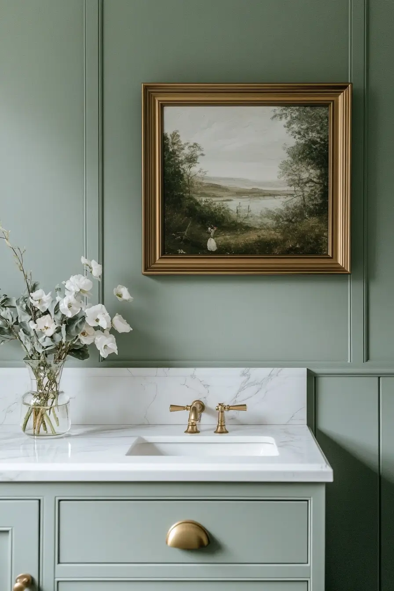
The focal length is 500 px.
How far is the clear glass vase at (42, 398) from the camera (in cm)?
155.9
